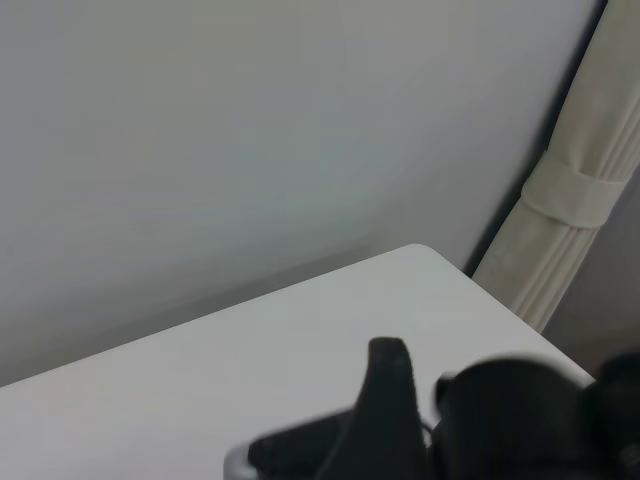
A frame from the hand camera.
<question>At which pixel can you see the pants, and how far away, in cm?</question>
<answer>no pants in view</answer>
<question>At which pixel can you see a tied pale curtain, and how far away, in cm?</question>
<answer>(580,219), 112cm</answer>
<question>Locate the table with one point.</question>
<answer>(250,351)</answer>
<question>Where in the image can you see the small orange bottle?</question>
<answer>can't see any small orange bottle</answer>
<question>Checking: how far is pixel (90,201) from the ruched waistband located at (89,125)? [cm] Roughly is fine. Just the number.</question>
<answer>ruched waistband not found</answer>
